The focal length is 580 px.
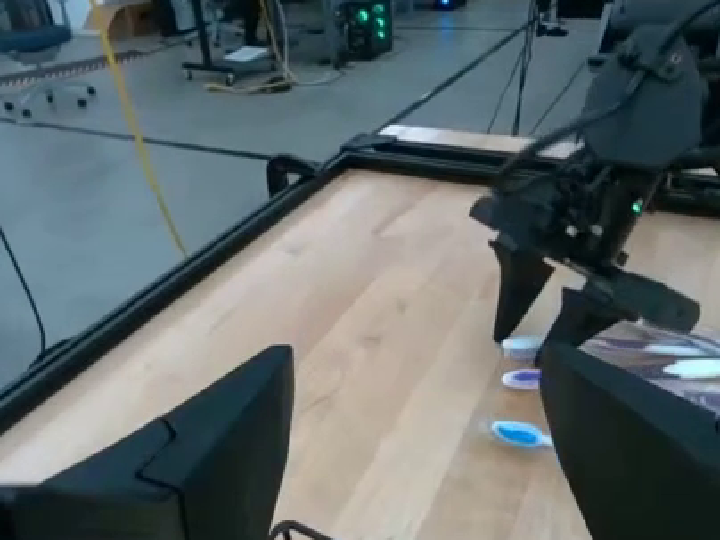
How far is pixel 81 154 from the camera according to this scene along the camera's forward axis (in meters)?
3.57

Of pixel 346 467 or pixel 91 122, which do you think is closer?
pixel 346 467

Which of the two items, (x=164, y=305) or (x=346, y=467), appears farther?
(x=164, y=305)

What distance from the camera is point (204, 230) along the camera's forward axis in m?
2.58

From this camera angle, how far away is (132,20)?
592.9 centimetres

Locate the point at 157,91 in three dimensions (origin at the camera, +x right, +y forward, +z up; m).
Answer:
(-1.652, 4.687, 1.456)

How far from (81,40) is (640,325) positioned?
6.44 m

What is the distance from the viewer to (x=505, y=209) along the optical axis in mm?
386

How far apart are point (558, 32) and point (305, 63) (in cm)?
409.9

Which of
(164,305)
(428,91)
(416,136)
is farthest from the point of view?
(428,91)

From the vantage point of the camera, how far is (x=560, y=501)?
336mm

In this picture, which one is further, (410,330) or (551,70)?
(551,70)

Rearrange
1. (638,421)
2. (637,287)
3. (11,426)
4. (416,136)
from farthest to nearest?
(416,136)
(11,426)
(637,287)
(638,421)

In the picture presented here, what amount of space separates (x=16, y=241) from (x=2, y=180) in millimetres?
888

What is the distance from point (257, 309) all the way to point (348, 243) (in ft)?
0.45

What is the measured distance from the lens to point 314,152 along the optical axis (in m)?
3.23

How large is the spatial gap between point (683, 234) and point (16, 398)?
0.61 metres

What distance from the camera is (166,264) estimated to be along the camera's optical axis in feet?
7.62

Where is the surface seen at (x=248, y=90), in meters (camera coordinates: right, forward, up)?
(-0.864, 4.461, 1.398)

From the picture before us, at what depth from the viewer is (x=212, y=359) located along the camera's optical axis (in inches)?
18.54

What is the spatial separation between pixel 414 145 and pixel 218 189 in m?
2.30

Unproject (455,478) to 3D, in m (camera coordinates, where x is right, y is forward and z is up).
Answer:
(0.059, 0.356, -0.128)

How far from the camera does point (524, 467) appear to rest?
359 millimetres
